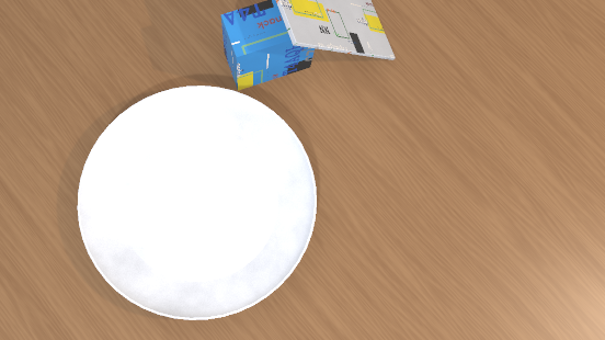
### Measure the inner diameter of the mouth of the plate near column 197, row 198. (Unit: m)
0.205m

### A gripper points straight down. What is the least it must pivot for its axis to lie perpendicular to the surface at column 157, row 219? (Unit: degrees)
0 deg

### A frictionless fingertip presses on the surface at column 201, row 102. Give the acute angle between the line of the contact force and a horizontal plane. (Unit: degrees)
65 deg

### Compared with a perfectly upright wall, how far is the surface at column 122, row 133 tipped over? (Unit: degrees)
64 deg

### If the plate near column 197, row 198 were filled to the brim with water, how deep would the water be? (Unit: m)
0.015m

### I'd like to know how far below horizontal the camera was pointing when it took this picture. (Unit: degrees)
74 deg

